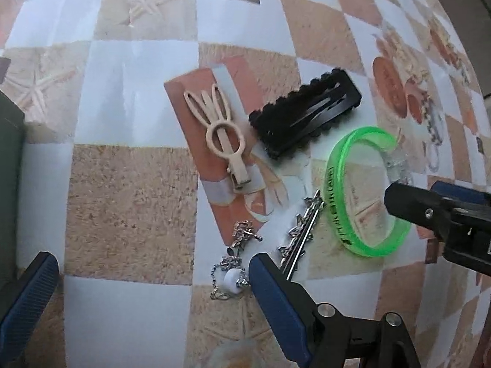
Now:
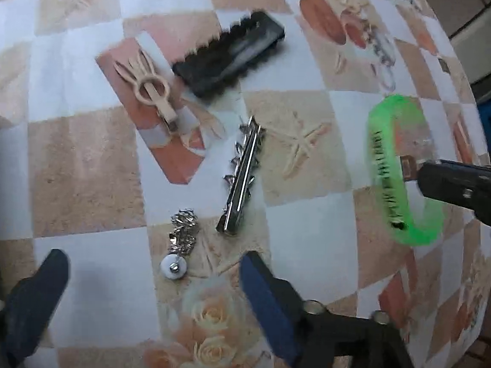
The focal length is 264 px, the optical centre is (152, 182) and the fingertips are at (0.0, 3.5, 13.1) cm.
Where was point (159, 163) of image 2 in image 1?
[217, 222]
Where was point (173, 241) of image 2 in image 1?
[213, 302]
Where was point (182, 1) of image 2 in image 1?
[263, 37]
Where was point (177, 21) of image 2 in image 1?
[257, 60]
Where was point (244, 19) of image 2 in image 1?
[324, 75]
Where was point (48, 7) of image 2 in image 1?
[111, 6]
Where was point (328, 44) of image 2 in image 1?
[392, 116]
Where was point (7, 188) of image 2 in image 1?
[40, 214]
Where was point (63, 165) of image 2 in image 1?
[110, 203]
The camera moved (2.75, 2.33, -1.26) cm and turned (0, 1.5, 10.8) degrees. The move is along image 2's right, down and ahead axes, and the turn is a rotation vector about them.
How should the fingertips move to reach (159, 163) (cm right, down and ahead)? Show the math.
Match in image 1: (217, 222)
Lens distortion: small
Corrected for the turn = (217, 222) rotated by (0, -1.5, -10.8) degrees = (216, 210)
Disparity in x = 216 - 159 = 57 px
Pixels from centre = 216 - 152 = 64 px
Depth = (focal length × move right - pixels from centre × move ahead) / disparity = (264 × 2.75 - 64 × (-1.26)) / 57 = (726 - (-80.64)) / 57 = 806.64 / 57 = 14.2 cm
Right of the camera = (x - centre x) × depth / focal length = (159 - 152) × 14.2 / 264 = 0.4 cm
Down from the camera = (y - centre y) × depth / focal length = (163 - 182) × 14.2 / 264 = -1.0 cm
From the fingertips = (right, down, depth) - fingertips = (0.4, -1.0, 14.2) - (0.0, 3.5, 13.1) = (0.4, -4.5, 1.1) cm
If I closed now, would that point be between the fingertips? no
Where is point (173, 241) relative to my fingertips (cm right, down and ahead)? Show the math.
Match in image 1: (213, 302)
Lens distortion: too large to triangulate
Depth by eye ≈ 13.1 cm
Right of the camera = (x - centre x) × depth / focal length = (173 - 152) × 13.1 / 264 = 1.0 cm
Down from the camera = (y - centre y) × depth / focal length = (241 - 182) × 13.1 / 264 = 2.9 cm
From the fingertips = (right, down, depth) - fingertips = (1.0, 2.9, 13.1) - (0.0, 3.5, 13.1) = (1.0, -0.6, 0.0) cm
If I closed now, would that point be between the fingertips? yes
